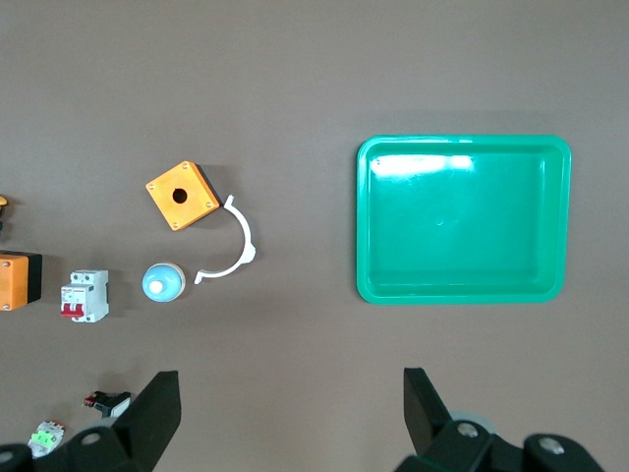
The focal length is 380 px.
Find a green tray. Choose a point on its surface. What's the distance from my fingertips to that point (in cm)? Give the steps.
Where the fingertips would meet: at (291, 376), depth ~ 16.4 cm
Green tray: at (462, 215), depth ~ 61.5 cm
Forward = object depth - fingertip depth = 61.5 - 16.4 = 45.1 cm
Right of the fingertips ~ 24.6 cm
Down from the fingertips ~ -9.5 cm
Distance = sqrt(forward**2 + right**2 + down**2) = sqrt(45.1**2 + 24.6**2 + (-9.5)**2) = 52.2 cm
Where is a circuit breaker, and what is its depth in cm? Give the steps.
Position in the image: (84, 297)
Edge pixels: (85, 270), (85, 322)
Span in pixels = 322 - 270 = 52 px
True span ~ 7.7 cm
Depth = focal length * true span / span in pixels = 380 * 7.7 / 52 = 56.3 cm
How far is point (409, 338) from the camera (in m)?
0.64
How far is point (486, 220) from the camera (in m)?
0.62
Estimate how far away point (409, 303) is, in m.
0.61
